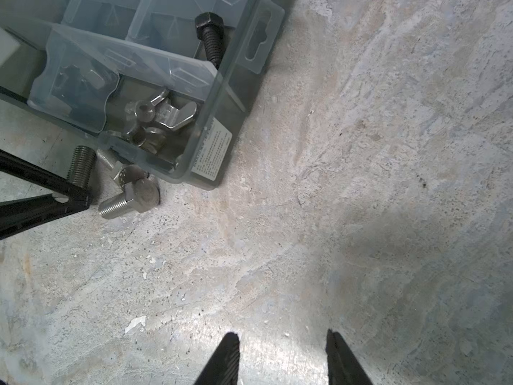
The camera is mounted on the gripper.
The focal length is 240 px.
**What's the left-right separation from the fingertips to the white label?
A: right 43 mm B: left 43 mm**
B

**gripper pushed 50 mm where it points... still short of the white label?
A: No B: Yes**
B

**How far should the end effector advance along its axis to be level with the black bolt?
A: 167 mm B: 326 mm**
A

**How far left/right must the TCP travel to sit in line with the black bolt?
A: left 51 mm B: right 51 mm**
A

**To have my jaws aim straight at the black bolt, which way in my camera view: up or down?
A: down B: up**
B

